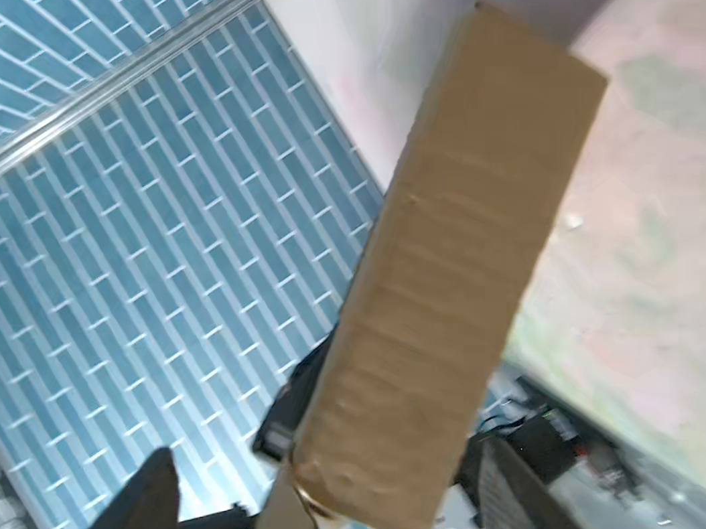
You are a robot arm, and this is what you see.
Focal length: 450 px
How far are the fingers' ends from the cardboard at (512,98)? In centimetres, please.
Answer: Around 11.0 centimetres, I'd say.
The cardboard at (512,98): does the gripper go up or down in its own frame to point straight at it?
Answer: Go up.
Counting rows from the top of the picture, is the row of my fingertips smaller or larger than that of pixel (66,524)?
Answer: The row number is smaller for the fingertips.
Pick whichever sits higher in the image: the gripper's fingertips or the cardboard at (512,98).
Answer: In the image, the cardboard at (512,98) appears higher than the gripper's fingertips.
